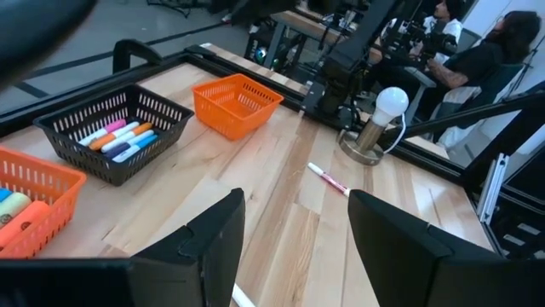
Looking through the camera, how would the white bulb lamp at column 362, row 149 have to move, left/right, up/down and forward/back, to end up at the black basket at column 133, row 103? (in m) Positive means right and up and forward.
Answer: -0.401, 0.067, -0.156
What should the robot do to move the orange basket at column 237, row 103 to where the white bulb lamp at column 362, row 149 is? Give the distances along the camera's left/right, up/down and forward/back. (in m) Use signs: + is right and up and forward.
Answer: 0.262, -0.096, -0.001
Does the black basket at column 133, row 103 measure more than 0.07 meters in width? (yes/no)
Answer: Yes.
